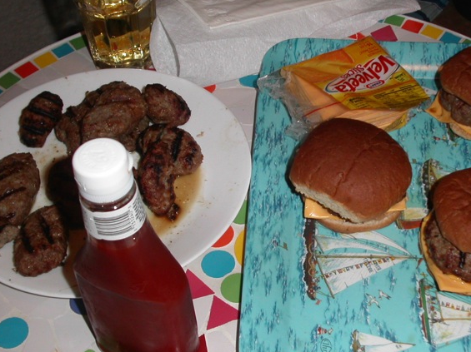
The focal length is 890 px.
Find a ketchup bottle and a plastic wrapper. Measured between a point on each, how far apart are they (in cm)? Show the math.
Ketchup bottle: pixel (129, 268), depth ≈ 57.9 cm
Plastic wrapper: pixel (347, 88), depth ≈ 84.3 cm
Difference in the image plane ≈ 20.7 cm
Depth difference = 84.3 − 57.9 = 26.4 cm
Total distance = √(difference in the image plane² + depth difference²) = √(20.7² + 26.4²) = 33.5 cm
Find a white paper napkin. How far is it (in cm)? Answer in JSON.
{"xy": [265, 31], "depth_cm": 87.7}
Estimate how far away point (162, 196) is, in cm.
72.2
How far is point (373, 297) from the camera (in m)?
0.727
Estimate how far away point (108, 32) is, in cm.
82.6
